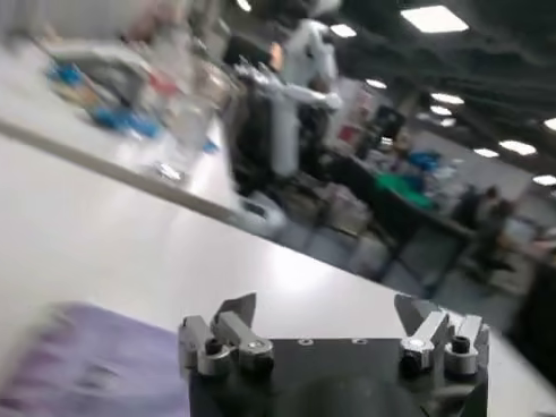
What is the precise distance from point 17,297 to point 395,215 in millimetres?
2177

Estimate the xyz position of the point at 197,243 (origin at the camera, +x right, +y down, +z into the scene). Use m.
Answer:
(-0.108, 0.047, 0.518)

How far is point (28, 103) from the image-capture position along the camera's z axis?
67.5 centimetres

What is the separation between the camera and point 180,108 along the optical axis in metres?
0.637

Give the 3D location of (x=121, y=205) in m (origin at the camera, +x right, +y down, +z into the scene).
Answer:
(-0.207, -0.004, 0.512)

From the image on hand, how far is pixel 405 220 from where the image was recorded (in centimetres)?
217.2

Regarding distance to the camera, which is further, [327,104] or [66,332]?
[327,104]

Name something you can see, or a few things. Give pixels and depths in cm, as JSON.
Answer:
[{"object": "purple fabric", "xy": [87, 364], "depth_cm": 28.7}]

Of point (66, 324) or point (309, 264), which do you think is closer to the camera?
point (66, 324)

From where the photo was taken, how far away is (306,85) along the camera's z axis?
6.878ft

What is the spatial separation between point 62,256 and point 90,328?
94mm

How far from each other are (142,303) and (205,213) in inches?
11.81

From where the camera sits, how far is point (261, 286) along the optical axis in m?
0.494

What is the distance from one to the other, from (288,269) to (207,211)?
184mm

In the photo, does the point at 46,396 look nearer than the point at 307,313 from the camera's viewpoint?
Yes

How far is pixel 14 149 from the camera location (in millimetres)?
513

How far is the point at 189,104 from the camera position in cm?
63.1

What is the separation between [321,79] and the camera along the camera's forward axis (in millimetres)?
2002
